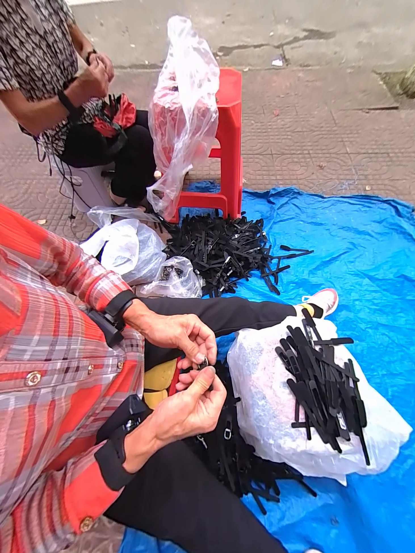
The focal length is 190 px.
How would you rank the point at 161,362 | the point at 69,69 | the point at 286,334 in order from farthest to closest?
the point at 69,69
the point at 286,334
the point at 161,362

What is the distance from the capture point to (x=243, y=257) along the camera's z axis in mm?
881

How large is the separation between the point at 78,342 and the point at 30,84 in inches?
35.43

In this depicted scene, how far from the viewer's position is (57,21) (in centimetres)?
62.8

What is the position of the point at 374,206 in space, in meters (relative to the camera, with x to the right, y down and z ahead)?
(0.958, -0.405, 1.084)

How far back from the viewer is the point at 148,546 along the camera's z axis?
1.741ft

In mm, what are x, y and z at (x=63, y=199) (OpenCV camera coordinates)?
(-845, -452, 1106)

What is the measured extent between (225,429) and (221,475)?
10.2cm

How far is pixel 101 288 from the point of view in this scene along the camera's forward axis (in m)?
0.32

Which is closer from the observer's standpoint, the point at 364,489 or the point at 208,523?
the point at 208,523

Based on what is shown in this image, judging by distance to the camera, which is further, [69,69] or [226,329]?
[69,69]

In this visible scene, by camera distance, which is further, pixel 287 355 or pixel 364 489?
pixel 364 489

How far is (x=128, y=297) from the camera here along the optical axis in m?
0.32

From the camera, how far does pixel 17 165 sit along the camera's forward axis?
1310 mm

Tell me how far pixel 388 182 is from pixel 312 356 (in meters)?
1.39

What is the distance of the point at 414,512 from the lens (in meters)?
0.56

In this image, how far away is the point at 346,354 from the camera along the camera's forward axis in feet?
1.66

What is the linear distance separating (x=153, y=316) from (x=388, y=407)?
695 mm

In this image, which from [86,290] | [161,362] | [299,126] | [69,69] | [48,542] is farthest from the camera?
[299,126]

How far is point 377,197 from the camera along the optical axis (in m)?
1.11

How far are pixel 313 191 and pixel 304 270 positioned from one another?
60.6 centimetres

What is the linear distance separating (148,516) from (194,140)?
3.183 ft

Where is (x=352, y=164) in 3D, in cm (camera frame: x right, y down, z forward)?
(98.9, -76.1, 128.5)
